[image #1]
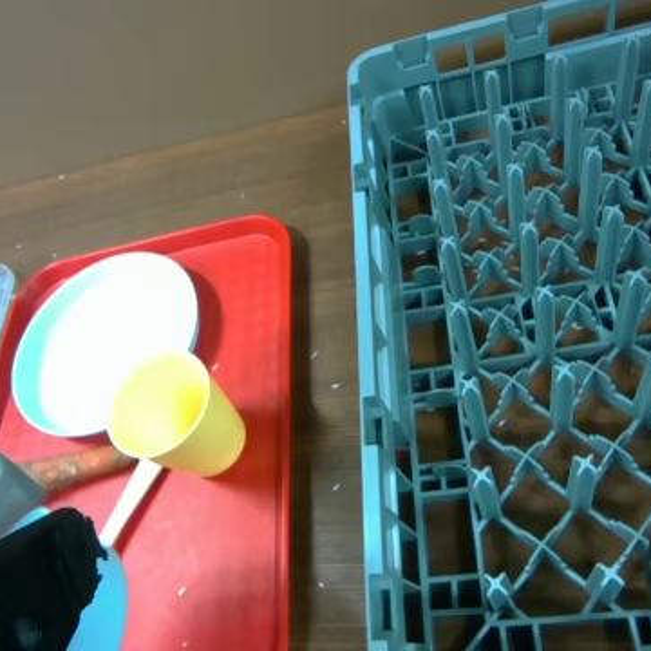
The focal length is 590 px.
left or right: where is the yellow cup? left
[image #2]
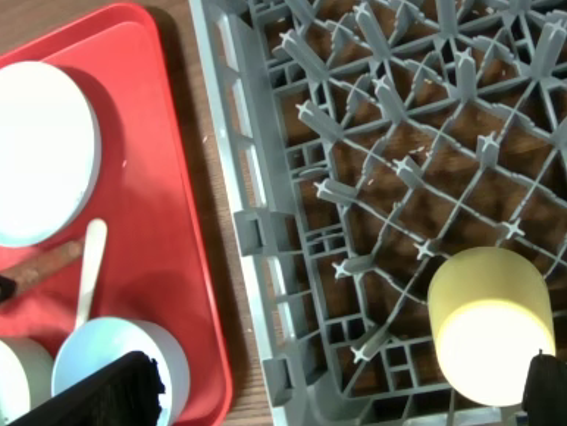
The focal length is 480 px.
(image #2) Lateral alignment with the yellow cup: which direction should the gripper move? right
